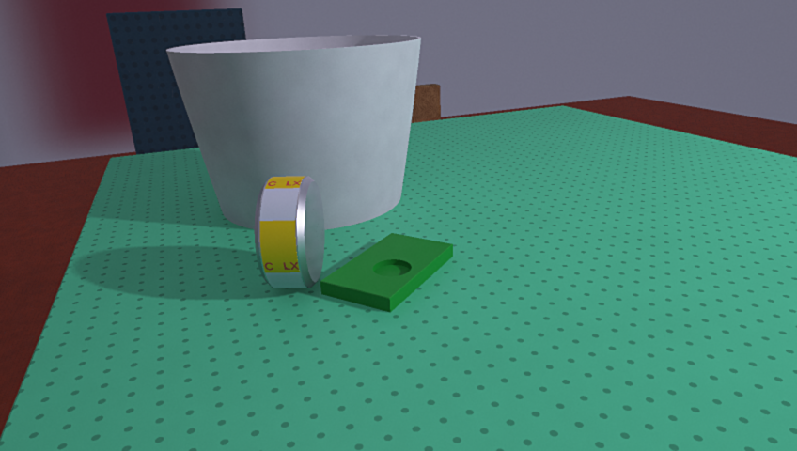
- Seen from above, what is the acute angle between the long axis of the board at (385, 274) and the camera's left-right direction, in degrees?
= 60
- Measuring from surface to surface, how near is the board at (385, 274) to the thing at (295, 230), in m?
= 0.005
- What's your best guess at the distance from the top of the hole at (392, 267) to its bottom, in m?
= 0.005
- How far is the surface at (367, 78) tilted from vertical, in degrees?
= 8
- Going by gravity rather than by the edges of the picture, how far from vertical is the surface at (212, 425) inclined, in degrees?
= 90
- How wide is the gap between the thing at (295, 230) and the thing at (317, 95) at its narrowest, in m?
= 0.055
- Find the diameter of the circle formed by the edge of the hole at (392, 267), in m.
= 0.030
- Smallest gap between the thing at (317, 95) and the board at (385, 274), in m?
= 0.063
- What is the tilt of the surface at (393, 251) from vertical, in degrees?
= 90
